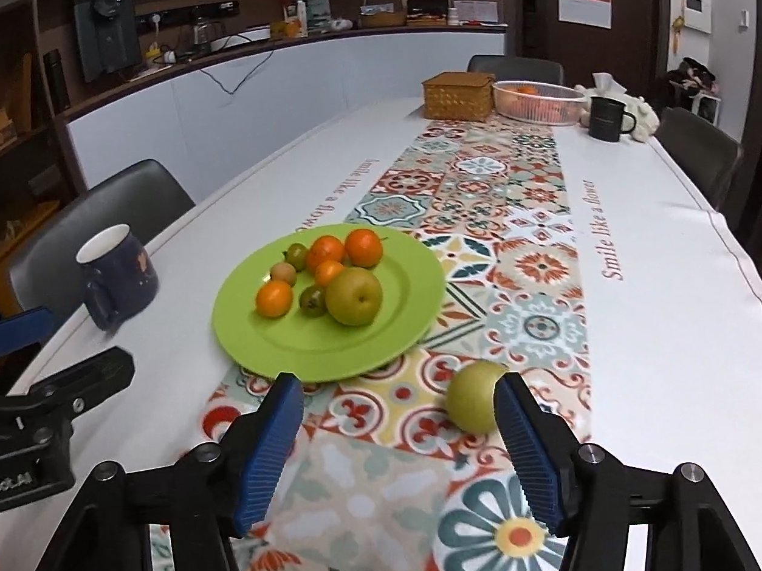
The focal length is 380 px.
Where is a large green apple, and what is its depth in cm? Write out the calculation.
Location: (354, 294)
Edges: (349, 325), (358, 267)
Size in the image = √((358 − 349)² + (325 − 267)²) = 59 px
Actual size ≈ 4.8 cm
Depth = focal length × actual size ÷ size in the image = 380 × 4.8 ÷ 59 = 30.9 cm
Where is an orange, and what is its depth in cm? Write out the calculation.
Location: (364, 247)
Edges: (356, 230), (372, 266)
Size in the image = √((372 − 356)² + (266 − 230)²) = 39 px
Actual size ≈ 4.0 cm
Depth = focal length × actual size ÷ size in the image = 380 × 4.0 ÷ 39 = 39.0 cm
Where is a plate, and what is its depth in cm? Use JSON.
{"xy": [317, 348], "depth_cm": 30.3}
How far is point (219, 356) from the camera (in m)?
0.31
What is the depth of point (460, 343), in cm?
30.7
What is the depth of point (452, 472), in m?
0.22
